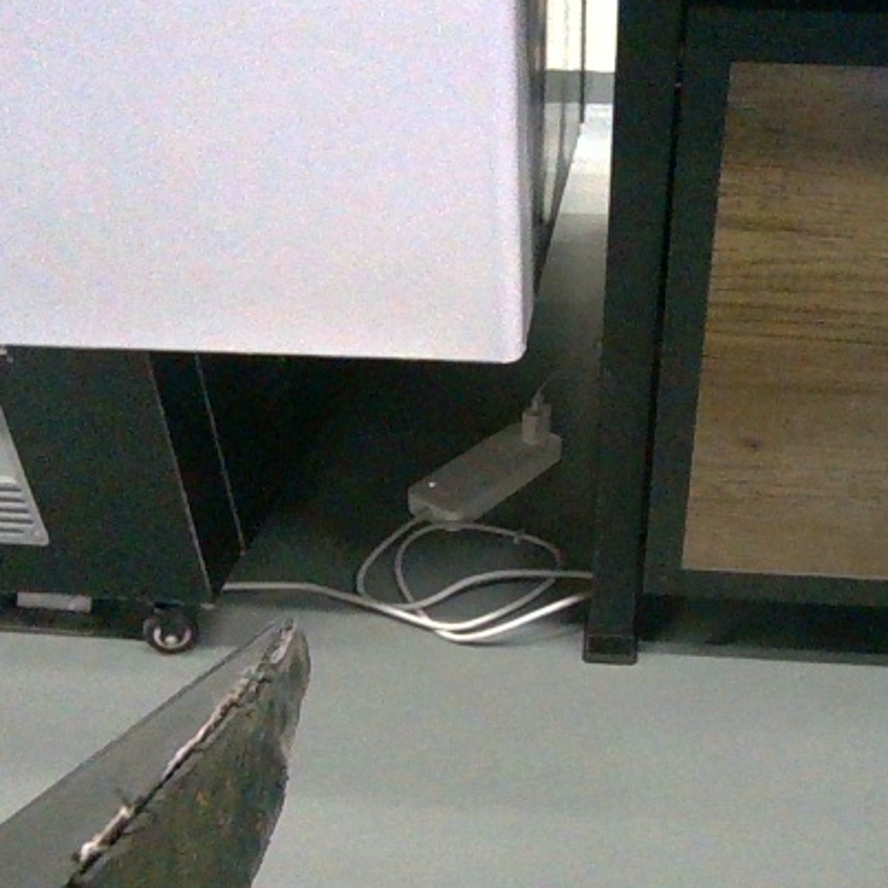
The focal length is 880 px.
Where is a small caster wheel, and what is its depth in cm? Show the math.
Position in the image: (172, 631)
Endpoints: (142, 631), (197, 631)
Apparent size = 197 - 142 = 55 px
Actual size ≈ 5.4 cm
Depth = focal length · actual size / apparent size = 880 · 5.4 / 55 = 86.4 cm
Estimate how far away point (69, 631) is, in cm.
89.2
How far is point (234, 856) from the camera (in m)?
0.084
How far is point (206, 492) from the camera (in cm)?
83.7
